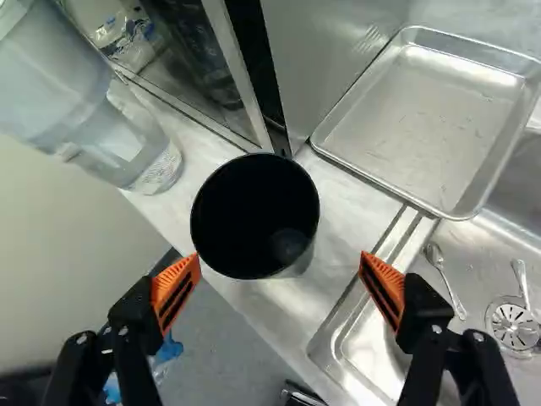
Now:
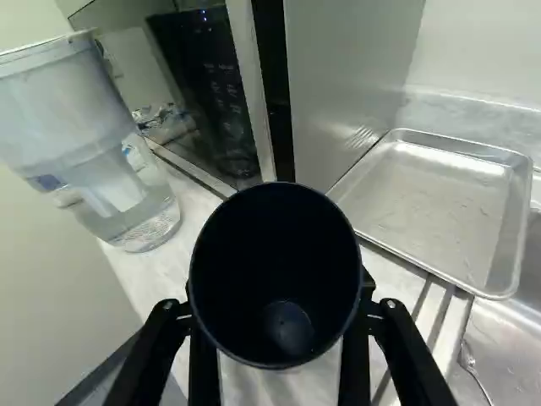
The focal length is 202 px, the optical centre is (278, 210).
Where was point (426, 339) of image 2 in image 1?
[391, 251]
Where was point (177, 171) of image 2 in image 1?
[163, 103]
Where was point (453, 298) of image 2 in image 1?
[423, 218]
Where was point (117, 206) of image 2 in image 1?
[123, 157]
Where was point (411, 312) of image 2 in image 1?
[384, 230]
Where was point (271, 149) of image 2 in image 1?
[254, 95]
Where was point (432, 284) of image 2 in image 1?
[407, 208]
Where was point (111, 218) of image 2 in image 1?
[121, 168]
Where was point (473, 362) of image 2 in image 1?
[441, 260]
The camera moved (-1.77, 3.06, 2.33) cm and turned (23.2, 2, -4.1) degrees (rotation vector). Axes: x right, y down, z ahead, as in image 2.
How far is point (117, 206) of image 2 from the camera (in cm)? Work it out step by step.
Same point in image 1: (123, 157)
Lens distortion: small
Corrected for the turn = (123, 157) rotated by (-23.2, -2, 4.1) degrees = (118, 229)
Parallax in y = 229 − 206 = 23 px
Pixels from centre = 229 − 210 = 19 px
Depth = (focal length × move down − pixels from centre × move ahead) ÷ parallax = (202 × 3.06 − 19 × 2.33) ÷ 23 = (618.12 − 44.27) ÷ 23 = 573.85 ÷ 23 = 24.9 cm
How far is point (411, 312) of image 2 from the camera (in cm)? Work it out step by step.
Same point in image 1: (384, 230)
Lens distortion: small
Corrected for the turn = (384, 230) rotated by (-23.2, -2, 4.1) degrees = (384, 329)
Parallax in x = 384 − 411 = -27 px
Pixels from centre = 384 − 278 = 106 px
Depth = (focal length × move right − pixels from centre × move ahead) ÷ parallax = (202 × (-1.77) − 106 × 2.33) ÷ (-27) = (-357.54 − 246.98) ÷ (-27) = -604.52 ÷ (-27) = 22.4 cm
